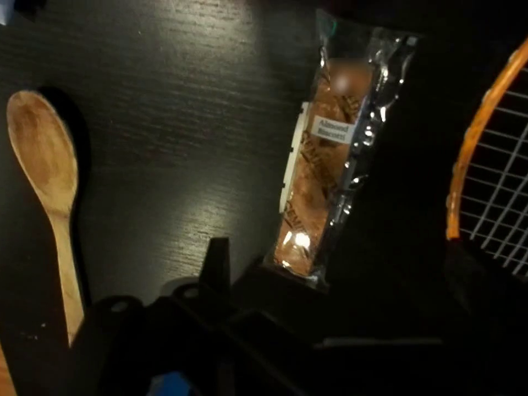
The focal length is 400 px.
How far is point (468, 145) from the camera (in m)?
0.204
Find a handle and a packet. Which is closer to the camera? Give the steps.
Handle: pixel (59, 221), depth ≈ 29.0 cm
Packet: pixel (364, 51), depth ≈ 19.7 cm
Depths: 19.7 < 29.0
Closer to the camera: packet
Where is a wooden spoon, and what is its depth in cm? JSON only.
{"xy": [39, 135], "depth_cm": 25.9}
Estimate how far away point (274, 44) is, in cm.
21.0
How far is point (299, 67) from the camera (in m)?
0.213
